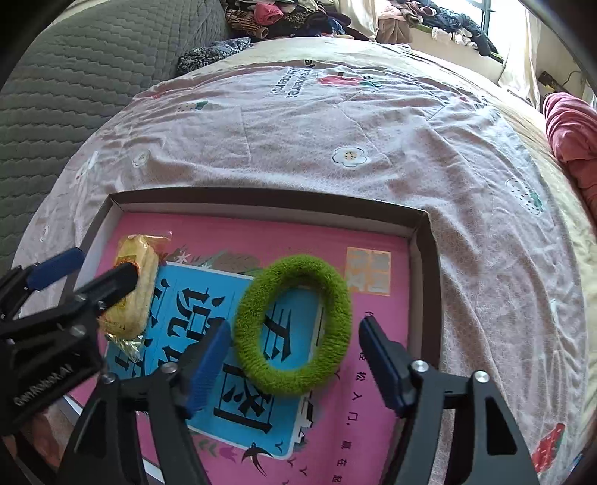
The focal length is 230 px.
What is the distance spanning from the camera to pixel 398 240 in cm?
15.1

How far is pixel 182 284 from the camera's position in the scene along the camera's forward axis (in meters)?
0.154

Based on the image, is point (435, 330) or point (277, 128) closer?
point (435, 330)

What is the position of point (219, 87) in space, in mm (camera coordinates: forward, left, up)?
(324, 146, 325)

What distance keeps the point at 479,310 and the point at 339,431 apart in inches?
4.91

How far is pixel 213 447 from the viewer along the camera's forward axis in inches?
3.98

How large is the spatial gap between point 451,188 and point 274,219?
0.533ft

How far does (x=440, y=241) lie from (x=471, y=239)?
32 millimetres

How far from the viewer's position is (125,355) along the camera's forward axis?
0.430 feet

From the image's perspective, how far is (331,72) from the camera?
32.8cm

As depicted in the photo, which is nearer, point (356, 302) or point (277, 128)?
point (356, 302)

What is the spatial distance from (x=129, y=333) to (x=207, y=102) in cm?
35.7

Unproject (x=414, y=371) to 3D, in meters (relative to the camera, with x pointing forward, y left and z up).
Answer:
(0.072, -0.045, -0.042)

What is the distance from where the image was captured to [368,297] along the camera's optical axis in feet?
0.455

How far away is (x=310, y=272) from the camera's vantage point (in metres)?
0.133

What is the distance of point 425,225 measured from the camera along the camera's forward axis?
132 millimetres

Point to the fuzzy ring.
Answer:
(295, 328)

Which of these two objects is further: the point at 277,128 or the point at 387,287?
the point at 277,128
